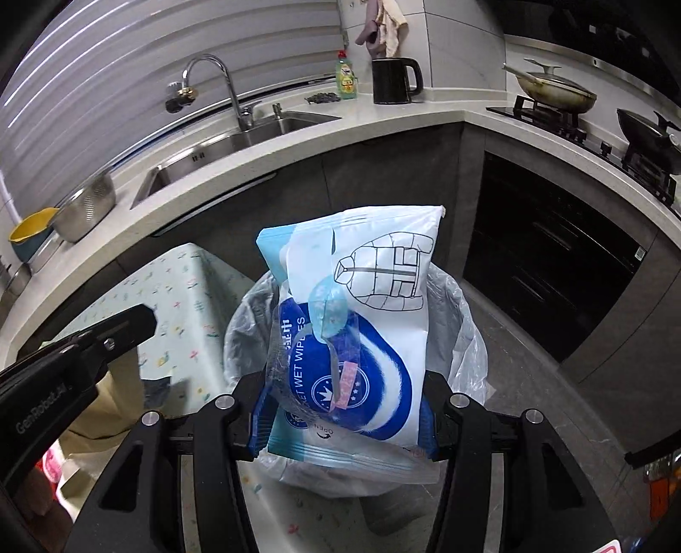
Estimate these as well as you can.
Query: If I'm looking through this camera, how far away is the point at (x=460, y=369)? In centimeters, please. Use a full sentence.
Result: The point at (x=460, y=369) sits 19.9 cm from the camera.
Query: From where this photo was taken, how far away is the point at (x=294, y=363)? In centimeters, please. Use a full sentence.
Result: The point at (x=294, y=363) sits 8.2 cm from the camera.
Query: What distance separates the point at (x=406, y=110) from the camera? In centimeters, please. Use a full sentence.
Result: The range from the camera to the point at (x=406, y=110) is 60.5 cm.
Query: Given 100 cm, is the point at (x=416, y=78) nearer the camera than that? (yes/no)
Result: yes
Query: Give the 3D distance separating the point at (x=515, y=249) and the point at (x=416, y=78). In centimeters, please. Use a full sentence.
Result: The point at (x=416, y=78) lies at a distance from the point at (x=515, y=249) of about 65.7 cm.
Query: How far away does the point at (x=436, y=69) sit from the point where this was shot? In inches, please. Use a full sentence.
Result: In this image, the depth of the point at (x=436, y=69) is roughly 24.4 in.
